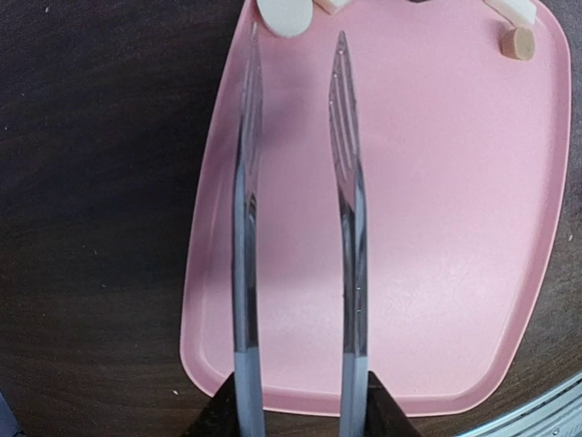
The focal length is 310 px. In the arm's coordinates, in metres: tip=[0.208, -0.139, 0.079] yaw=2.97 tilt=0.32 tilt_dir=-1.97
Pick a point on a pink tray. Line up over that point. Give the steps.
Pink tray: at (466, 125)
Going straight down, the gripper lands at: (292, 309)
Gap right in the image ≈ 0.102 m
Gap up in the image ≈ 0.105 m
Image right, in the arm's axes = (cos(yaw), sin(yaw)) = (cos(2.97), sin(2.97)) = (-0.985, 0.171)
Image up, in the arm's axes = (-sin(yaw), cos(yaw)) = (-0.171, -0.985)
Move = gap right * image right + gap up * image up = 0.102 * (-0.985, 0.171) + 0.105 * (-0.171, -0.985) = (-0.118, -0.086) m
Target = tip + move = (0.208, -0.139) + (-0.118, -0.086) = (0.090, -0.225) m
Distance to move = sqrt((-0.118)^2 + (-0.086)^2) = 0.146 m
Lined up to begin with (within 0.02 m)? 0.146 >= 0.02, so no
